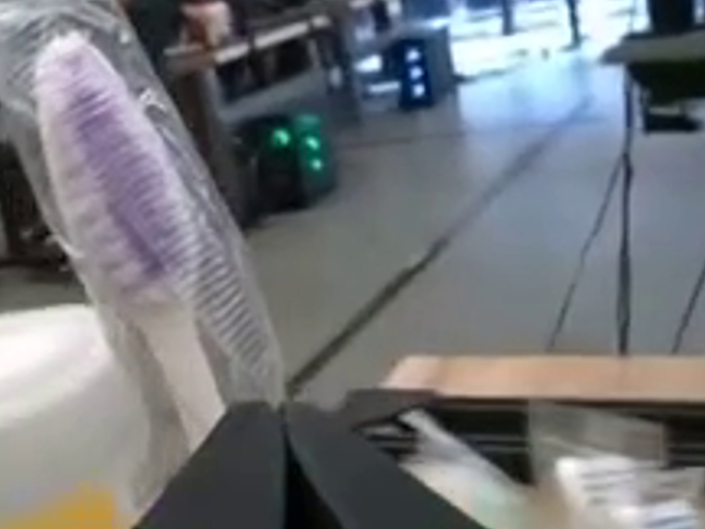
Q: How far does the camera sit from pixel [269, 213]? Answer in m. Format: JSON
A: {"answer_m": 4.85}
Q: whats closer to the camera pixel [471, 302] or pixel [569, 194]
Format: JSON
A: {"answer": "pixel [471, 302]"}
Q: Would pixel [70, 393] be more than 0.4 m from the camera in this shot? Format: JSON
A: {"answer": false}
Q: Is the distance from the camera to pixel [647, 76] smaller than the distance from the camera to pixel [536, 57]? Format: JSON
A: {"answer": true}
